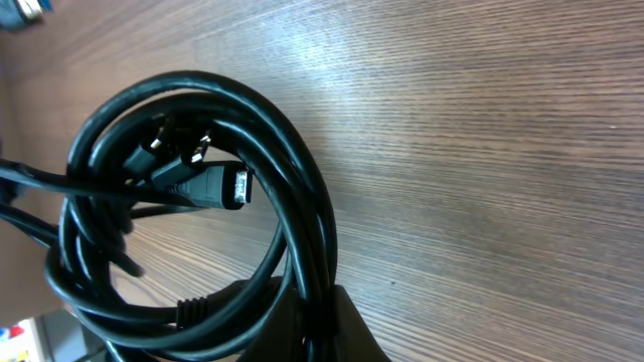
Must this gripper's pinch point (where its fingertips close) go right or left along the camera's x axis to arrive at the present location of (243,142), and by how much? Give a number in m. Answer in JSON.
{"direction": "left", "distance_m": 0.024}

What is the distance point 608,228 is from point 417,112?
0.384ft

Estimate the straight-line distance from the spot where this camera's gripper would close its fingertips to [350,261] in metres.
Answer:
0.171

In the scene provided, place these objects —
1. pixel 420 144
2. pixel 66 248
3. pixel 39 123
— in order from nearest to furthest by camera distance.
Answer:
pixel 66 248 → pixel 420 144 → pixel 39 123

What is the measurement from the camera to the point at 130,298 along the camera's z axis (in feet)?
1.736

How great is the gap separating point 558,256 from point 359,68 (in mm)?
165

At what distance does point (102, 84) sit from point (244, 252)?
312 millimetres

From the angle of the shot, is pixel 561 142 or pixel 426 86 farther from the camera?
pixel 426 86

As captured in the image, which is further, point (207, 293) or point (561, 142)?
point (207, 293)

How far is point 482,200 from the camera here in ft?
0.644

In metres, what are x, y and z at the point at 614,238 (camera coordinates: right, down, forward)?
(0.150, 0.030, 0.164)

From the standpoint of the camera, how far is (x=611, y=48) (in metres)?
0.151

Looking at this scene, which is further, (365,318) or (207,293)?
(207,293)

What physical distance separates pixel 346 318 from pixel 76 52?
1.850 ft

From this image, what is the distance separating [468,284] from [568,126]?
110mm

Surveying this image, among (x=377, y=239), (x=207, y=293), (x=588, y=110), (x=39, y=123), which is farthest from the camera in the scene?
(x=39, y=123)

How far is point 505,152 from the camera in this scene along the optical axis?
184 mm

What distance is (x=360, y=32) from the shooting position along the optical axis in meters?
0.217

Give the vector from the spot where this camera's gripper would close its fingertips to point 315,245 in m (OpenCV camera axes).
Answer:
(-0.001, -0.016, -0.001)

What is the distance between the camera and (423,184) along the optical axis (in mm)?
215

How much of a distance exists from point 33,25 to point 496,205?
71.1 cm

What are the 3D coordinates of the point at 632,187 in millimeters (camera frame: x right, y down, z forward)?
(152, 4, 156)

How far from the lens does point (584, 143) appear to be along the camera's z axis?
0.163 m

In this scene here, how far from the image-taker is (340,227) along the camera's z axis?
0.853 ft

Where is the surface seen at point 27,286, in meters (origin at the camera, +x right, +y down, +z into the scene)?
(-0.652, 0.237, 0.724)

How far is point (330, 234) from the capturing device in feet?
0.331

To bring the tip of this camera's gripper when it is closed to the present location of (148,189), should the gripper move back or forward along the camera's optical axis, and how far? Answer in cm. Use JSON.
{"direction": "forward", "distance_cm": 2.8}
